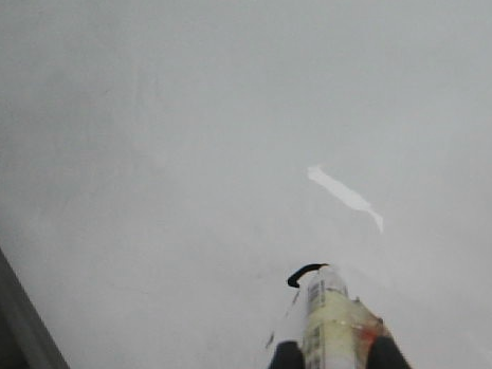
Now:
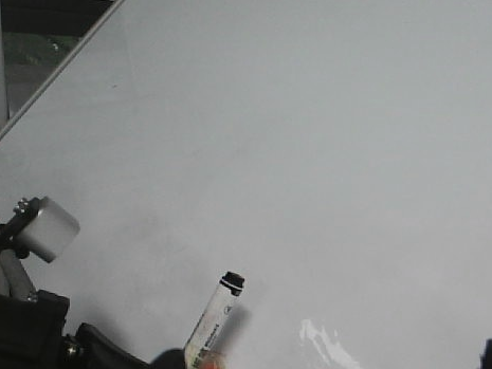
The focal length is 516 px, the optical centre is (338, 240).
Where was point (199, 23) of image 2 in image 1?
out of view
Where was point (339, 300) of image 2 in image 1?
[318, 150]
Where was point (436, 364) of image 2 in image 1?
[470, 242]
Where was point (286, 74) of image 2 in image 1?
out of view
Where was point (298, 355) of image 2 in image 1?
[266, 234]
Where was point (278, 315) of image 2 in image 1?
[234, 177]
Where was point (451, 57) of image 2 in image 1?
out of view
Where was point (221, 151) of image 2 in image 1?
out of view
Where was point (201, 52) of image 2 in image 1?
out of view
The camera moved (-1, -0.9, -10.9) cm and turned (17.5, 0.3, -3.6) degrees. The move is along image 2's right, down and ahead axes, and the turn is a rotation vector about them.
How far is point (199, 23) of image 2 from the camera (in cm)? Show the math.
In image 1: out of view, so can't triangulate
Estimated depth ~ 58.5 cm
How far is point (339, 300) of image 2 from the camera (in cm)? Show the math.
In image 1: (318, 150)
Lens distortion: small
Corrected for the turn = (318, 150) rotated by (-17.5, -0.3, 3.6) degrees = (316, 308)
Parallax in x = 316 - 339 = -23 px
Pixels from centre = 316 - 338 = -22 px
Depth = (focal length * move right - pixels from centre * move ahead) / parallax = (516 * (-1) - (-22) * (-10.9)) / (-23) = (-516 - 239.8) / (-23) = -755.8 / (-23) = 32.9 cm
